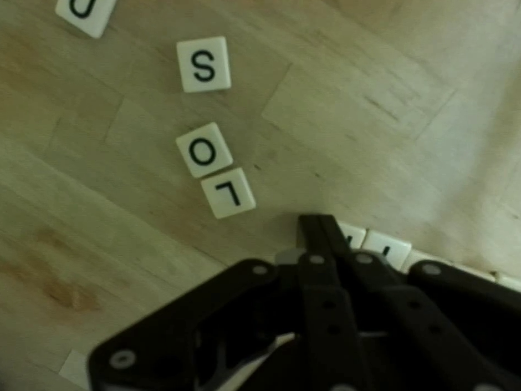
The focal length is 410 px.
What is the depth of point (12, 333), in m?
0.226
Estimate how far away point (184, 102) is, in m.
0.164
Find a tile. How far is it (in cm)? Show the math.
Pixel: (204, 67)
Edges: (179, 68), (228, 62)
Apparent size = sqrt((228 - 179)^2 + (68 - 62)^2) = 49 px
Physical size: about 1.9 cm
Depth = focal length * physical size / apparent size = 410 * 1.9 / 49 = 15.9 cm
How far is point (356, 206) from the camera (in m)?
0.170
